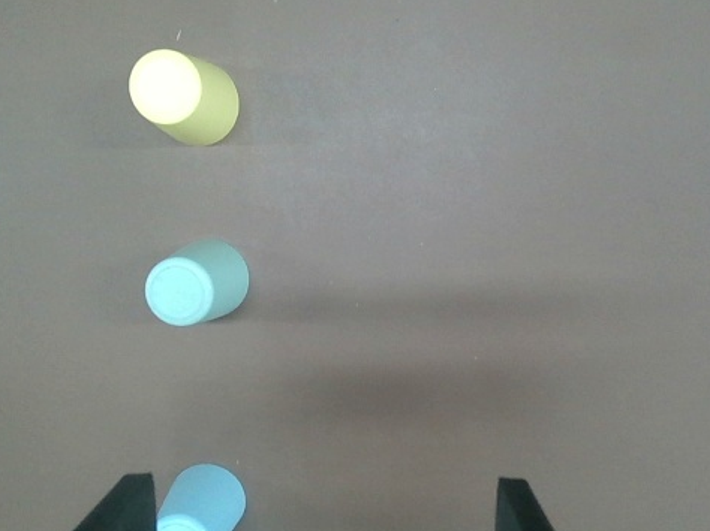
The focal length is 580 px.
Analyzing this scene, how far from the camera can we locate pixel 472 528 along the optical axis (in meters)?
0.567

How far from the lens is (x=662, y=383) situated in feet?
1.777

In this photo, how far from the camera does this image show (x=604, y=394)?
54.6cm

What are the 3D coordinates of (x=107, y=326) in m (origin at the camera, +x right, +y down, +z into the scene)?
(-0.239, 0.059, 0.563)

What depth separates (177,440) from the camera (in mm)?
572

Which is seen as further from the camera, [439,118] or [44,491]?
[44,491]

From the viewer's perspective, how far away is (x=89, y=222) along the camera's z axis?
55.2 centimetres

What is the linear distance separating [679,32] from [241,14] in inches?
15.30

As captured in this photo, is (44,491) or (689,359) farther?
(44,491)

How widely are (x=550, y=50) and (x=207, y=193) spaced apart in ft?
1.104

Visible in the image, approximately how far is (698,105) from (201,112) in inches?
17.08

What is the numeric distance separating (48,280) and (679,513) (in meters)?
0.657

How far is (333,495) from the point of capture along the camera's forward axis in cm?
57.1

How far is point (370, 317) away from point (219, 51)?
279 millimetres

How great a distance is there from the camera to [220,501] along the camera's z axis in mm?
537

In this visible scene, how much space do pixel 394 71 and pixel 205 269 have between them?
0.795 ft

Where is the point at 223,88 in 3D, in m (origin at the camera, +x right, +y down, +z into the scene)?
(-0.112, -0.151, 0.501)

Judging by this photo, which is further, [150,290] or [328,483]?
[328,483]

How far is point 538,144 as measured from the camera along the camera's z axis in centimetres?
52.3

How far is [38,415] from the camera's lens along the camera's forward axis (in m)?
0.576

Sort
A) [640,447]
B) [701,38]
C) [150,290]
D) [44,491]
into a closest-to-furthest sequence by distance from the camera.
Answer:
[150,290] < [701,38] < [640,447] < [44,491]

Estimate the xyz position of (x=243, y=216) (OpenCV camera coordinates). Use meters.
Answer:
(-0.104, -0.046, 0.545)

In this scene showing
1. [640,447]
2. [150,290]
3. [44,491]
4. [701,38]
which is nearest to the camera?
[150,290]
